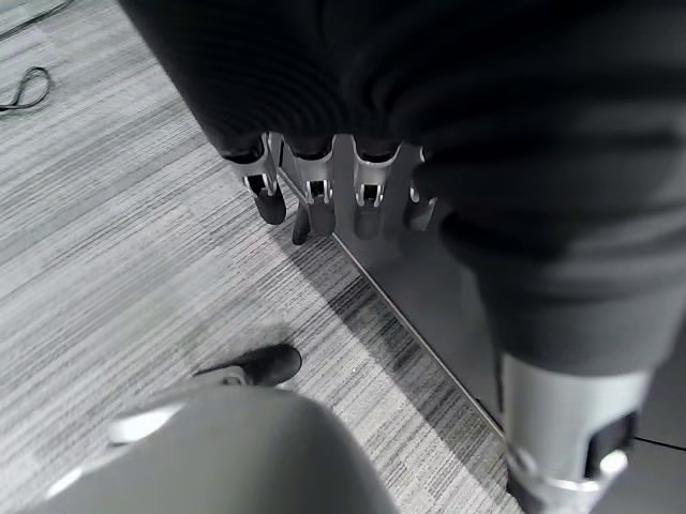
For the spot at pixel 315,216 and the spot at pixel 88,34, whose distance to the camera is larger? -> spot at pixel 88,34
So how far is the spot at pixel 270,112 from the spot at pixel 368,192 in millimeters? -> 86
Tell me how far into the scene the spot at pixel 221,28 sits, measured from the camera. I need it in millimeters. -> 63
